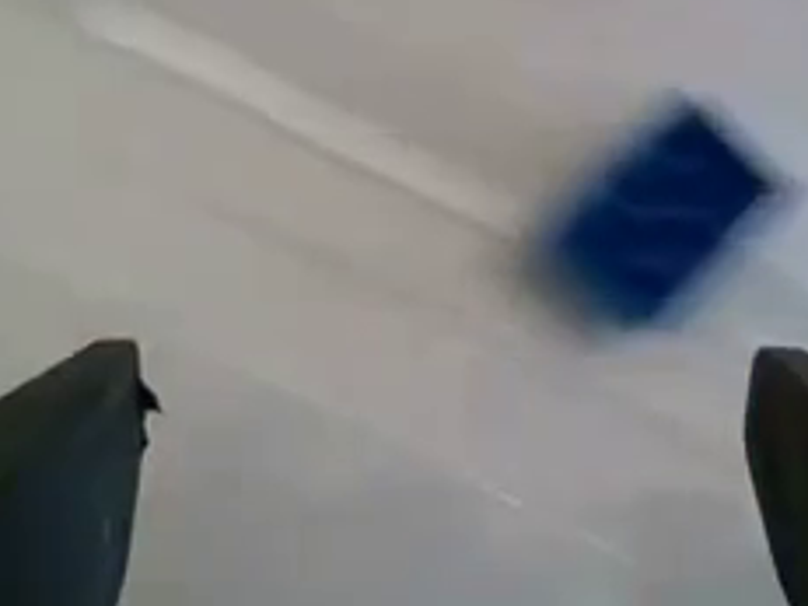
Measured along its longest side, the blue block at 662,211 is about five centimetres.
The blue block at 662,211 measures three centimetres across.
